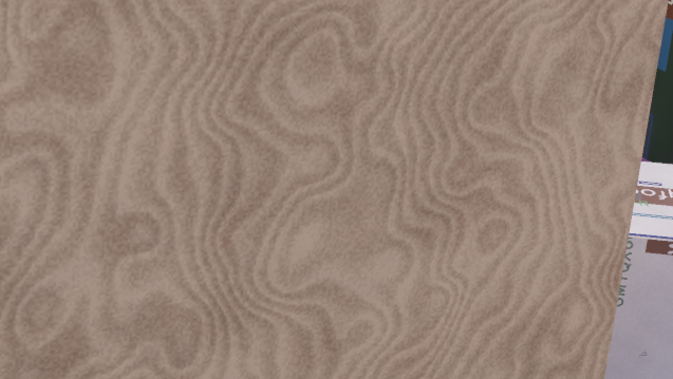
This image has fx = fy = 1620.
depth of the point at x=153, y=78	31 cm
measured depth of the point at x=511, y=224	38 cm
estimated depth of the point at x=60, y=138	31 cm
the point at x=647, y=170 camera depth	54 cm
